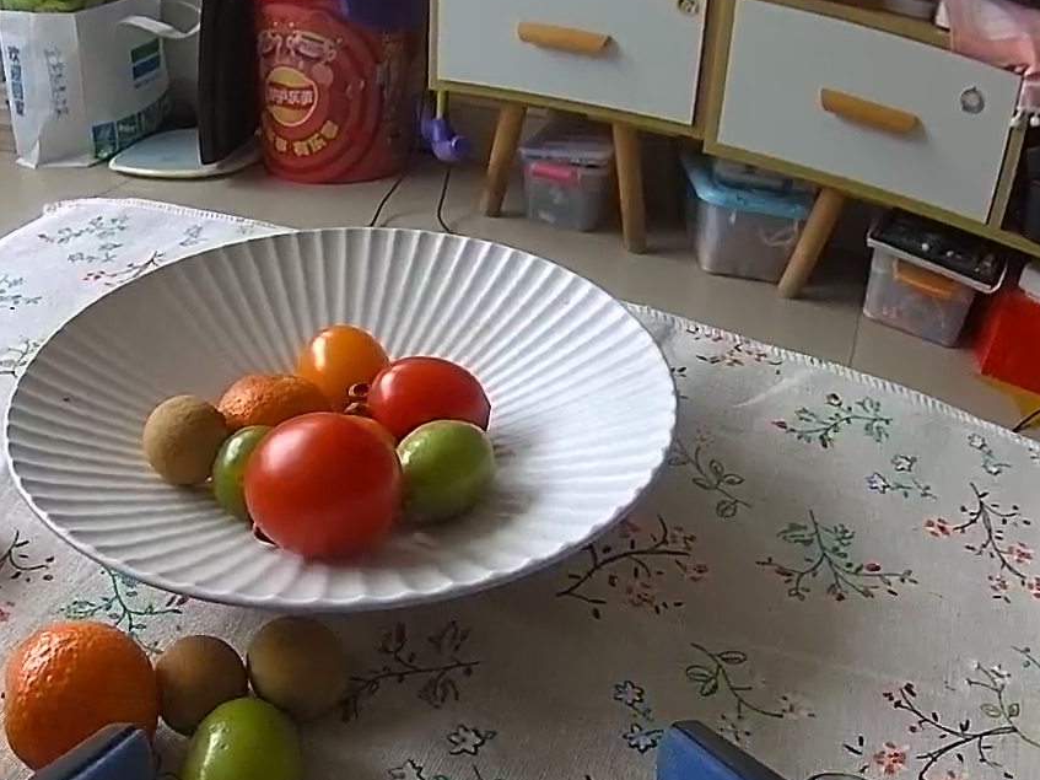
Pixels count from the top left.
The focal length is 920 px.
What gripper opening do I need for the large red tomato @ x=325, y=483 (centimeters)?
4 centimeters
